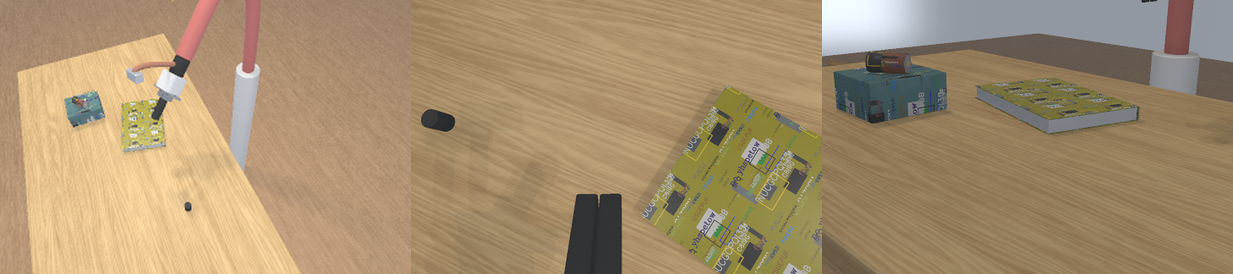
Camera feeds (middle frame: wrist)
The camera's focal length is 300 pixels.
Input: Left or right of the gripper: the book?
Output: Right, that's it.
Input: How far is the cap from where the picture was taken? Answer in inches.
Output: The camera is 11.5 inches from the cap.
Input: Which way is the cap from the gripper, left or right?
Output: Easy: left.
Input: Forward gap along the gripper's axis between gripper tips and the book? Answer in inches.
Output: It's 2.8 inches.
